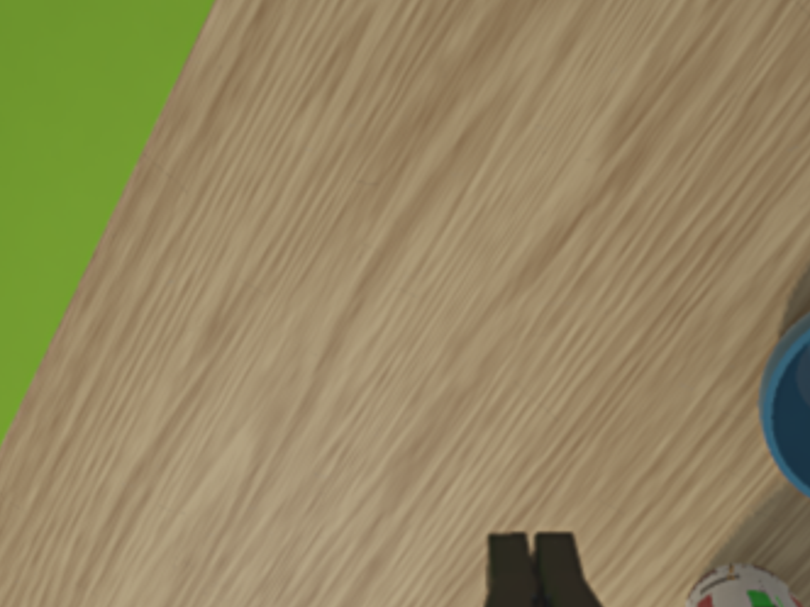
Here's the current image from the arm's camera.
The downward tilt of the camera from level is 70°.
